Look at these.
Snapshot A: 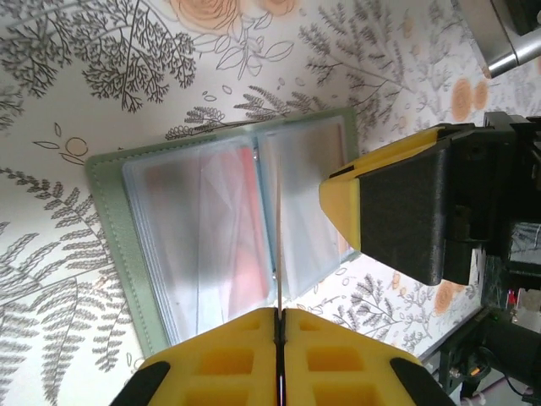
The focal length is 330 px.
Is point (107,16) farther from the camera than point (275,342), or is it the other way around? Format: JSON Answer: {"result": "point (107,16)"}
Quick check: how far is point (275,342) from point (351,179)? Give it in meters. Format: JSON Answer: {"result_m": 0.090}
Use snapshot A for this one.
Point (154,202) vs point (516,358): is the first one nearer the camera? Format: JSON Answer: {"result": true}
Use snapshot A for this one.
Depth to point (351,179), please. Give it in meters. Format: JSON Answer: {"result_m": 0.144}
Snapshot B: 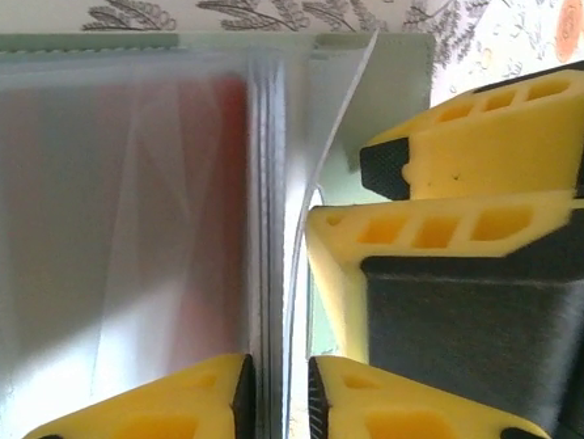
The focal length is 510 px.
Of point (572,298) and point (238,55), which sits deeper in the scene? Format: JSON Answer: {"result": "point (238,55)"}
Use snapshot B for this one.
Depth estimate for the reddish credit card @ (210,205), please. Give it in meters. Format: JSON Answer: {"result_m": 0.121}
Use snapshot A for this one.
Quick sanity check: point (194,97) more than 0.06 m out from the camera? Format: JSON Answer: {"result": true}
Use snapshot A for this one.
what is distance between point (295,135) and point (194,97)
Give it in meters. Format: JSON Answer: {"result_m": 0.060}
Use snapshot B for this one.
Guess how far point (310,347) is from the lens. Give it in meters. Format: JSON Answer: {"result_m": 0.171}
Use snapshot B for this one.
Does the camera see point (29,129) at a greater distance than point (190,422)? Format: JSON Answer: {"result": true}
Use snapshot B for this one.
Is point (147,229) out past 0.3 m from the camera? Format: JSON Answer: {"result": false}
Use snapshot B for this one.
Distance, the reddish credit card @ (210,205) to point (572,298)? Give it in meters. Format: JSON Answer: {"result_m": 0.077}
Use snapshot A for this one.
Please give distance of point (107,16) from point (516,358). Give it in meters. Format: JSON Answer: {"result_m": 0.493}
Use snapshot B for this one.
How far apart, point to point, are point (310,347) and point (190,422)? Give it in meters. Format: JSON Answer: {"result_m": 0.105}
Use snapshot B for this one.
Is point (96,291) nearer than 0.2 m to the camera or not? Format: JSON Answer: {"result": true}
